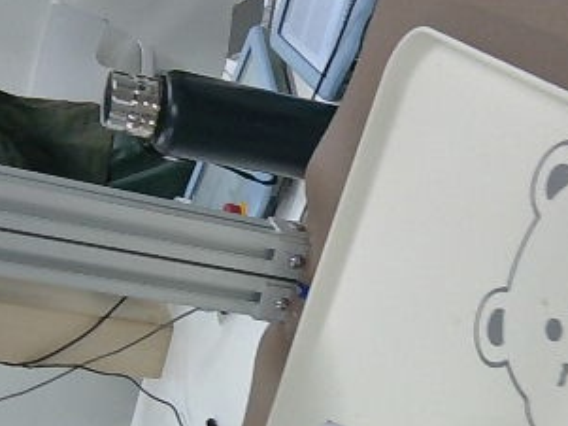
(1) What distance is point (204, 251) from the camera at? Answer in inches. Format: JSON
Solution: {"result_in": 22.4}
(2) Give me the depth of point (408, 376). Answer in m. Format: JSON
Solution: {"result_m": 0.442}
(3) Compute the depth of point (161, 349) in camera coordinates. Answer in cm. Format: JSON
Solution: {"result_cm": 127.5}
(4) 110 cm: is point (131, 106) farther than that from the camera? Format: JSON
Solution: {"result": false}
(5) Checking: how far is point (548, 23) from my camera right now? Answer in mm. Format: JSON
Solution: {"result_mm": 396}
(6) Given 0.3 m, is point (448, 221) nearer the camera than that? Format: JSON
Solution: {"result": false}
